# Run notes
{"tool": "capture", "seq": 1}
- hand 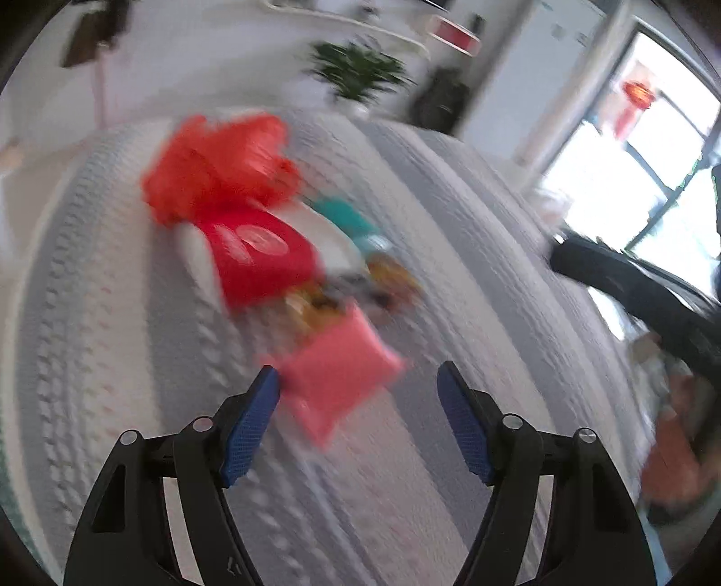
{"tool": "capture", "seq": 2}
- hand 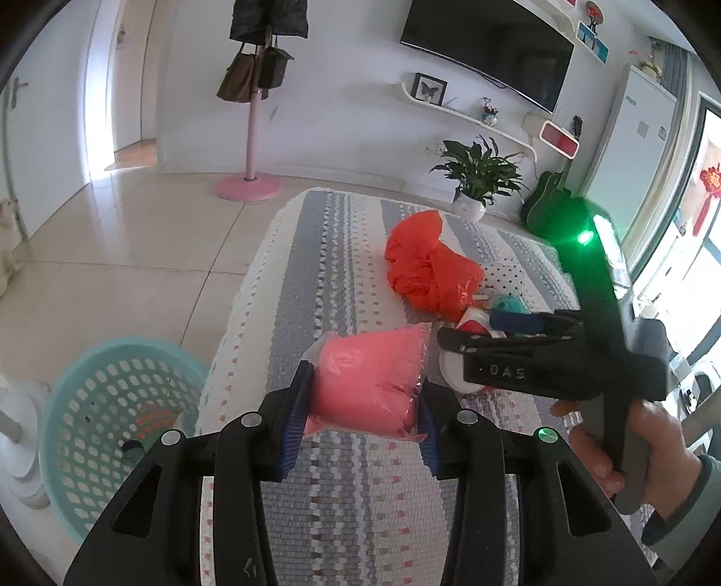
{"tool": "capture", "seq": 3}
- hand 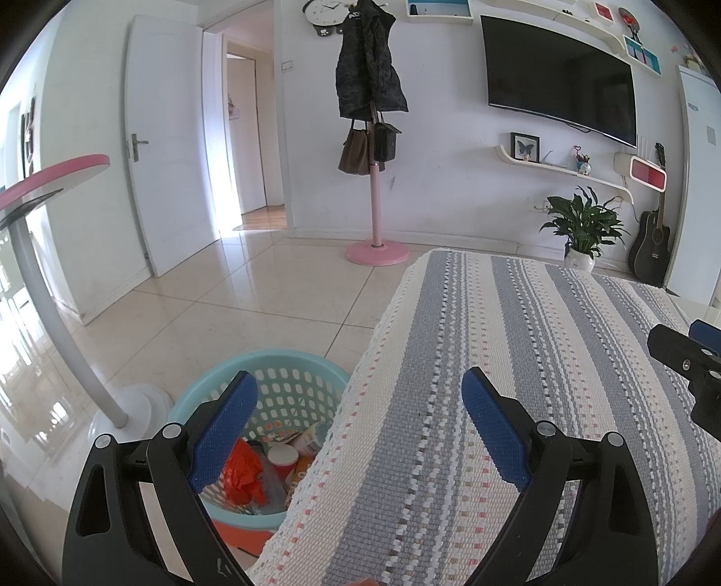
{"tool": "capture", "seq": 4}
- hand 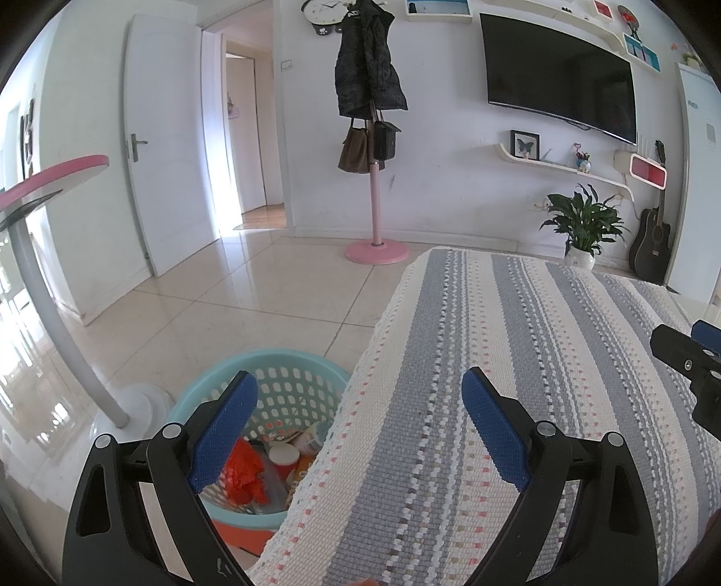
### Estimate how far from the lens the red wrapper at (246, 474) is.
29.6 cm

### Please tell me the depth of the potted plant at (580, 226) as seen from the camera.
105.1 cm

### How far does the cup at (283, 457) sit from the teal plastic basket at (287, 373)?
13.6 cm

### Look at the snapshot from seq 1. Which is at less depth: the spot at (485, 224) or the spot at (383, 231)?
The spot at (383, 231)

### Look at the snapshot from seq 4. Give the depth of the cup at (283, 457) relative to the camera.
36.5 cm

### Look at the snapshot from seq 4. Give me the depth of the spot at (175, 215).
159.0 cm

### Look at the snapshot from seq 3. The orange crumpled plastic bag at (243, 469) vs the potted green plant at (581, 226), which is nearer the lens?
The orange crumpled plastic bag

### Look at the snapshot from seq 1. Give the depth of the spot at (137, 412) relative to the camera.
8.5 cm

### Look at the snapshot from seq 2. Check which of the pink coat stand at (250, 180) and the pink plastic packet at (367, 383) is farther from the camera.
The pink coat stand

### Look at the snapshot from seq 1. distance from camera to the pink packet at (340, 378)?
11.1 cm

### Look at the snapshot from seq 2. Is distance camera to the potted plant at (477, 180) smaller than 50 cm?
No

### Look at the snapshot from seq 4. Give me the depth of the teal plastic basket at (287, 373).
41.0 cm

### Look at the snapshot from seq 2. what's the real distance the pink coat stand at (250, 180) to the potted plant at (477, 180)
115.4 cm

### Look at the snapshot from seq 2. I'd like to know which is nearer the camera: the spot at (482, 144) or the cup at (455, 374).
The cup at (455, 374)

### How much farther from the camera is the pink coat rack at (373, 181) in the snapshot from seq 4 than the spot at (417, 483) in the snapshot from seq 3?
118.7 cm

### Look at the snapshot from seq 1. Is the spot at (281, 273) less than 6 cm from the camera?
No

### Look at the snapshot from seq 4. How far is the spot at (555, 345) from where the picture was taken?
28.3 cm

